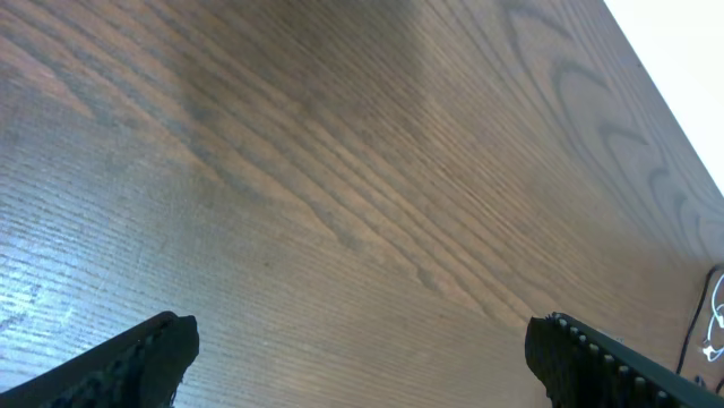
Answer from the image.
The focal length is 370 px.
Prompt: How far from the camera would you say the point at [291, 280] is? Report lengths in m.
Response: 0.253 m

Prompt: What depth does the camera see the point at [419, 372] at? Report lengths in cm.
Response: 32.2 cm

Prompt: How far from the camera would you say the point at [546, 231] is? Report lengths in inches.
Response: 15.2 in

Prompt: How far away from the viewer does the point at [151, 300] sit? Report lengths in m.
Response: 0.212 m

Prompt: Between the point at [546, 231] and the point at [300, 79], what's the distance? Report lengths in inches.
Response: 11.7 in

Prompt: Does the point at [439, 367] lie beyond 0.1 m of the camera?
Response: yes

